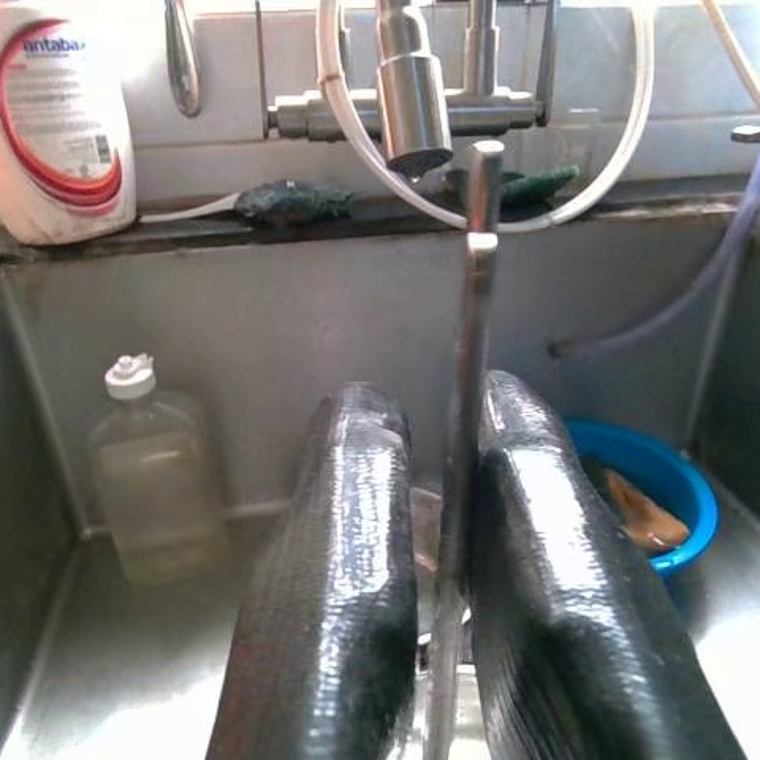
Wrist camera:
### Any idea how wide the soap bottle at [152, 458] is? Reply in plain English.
The width across the soap bottle at [152, 458] works out to 77 mm.

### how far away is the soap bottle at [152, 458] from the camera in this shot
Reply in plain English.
The distance from the camera to the soap bottle at [152, 458] is 399 mm.

